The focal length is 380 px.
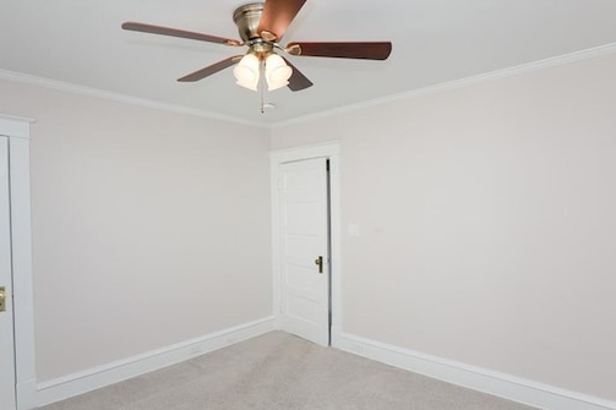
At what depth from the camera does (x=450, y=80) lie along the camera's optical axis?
307 cm

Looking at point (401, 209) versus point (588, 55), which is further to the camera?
point (401, 209)

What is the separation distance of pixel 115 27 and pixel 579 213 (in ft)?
10.3

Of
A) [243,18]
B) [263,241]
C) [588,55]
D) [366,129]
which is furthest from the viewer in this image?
[263,241]

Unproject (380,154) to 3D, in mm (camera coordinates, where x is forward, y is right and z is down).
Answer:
(3606, 691, -478)

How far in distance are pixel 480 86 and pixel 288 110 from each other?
1824mm

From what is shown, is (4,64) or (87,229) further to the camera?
(87,229)

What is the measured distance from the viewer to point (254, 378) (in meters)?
3.27

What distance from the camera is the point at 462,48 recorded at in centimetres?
245

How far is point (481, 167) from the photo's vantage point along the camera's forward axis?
3.00 metres

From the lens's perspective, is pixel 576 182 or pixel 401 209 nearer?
pixel 576 182

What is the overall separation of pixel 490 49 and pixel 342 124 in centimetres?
165

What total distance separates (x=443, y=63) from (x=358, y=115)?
1.17 m

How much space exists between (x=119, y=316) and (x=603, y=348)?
372 cm

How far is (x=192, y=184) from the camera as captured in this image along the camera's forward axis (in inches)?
151

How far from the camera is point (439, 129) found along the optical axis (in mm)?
3229

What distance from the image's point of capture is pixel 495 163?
2929 mm

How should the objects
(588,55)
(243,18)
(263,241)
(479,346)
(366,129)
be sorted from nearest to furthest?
(243,18), (588,55), (479,346), (366,129), (263,241)

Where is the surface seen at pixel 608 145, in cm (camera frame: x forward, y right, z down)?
(247, 196, -39)

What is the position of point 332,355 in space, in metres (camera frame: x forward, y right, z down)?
(3.76, 0.25, 1.52)

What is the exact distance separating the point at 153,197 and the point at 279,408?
2.15 metres

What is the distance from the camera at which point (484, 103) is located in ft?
9.81

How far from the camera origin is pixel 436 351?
3252mm
